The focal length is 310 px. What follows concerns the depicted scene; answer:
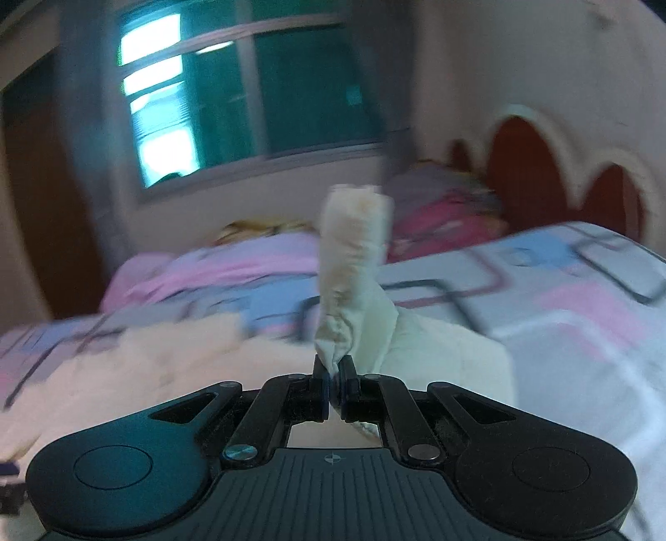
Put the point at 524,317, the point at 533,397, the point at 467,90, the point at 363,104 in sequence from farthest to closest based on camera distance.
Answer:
the point at 363,104, the point at 467,90, the point at 524,317, the point at 533,397

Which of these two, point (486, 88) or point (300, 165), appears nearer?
point (486, 88)

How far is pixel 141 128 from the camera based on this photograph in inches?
58.14

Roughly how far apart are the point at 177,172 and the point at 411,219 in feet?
4.586

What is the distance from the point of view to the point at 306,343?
411 mm

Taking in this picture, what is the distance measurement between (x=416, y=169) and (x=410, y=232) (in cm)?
54.5

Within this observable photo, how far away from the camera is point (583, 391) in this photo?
0.795 feet

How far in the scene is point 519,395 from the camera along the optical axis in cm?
26.9

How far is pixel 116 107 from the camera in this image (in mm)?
1353

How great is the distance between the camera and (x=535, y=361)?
0.302 meters

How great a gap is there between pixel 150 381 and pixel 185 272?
1.544 feet

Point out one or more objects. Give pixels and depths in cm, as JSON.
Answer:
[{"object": "headboard", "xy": [524, 166], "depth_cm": 106.4}]

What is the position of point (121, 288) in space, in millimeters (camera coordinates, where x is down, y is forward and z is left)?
(-2, 981, 796)

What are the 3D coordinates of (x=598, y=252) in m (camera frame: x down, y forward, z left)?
(-0.079, 0.488, -0.574)

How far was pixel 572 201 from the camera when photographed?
2.816ft

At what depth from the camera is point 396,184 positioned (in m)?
1.540

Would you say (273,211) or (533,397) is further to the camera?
(273,211)

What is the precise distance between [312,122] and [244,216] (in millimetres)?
691
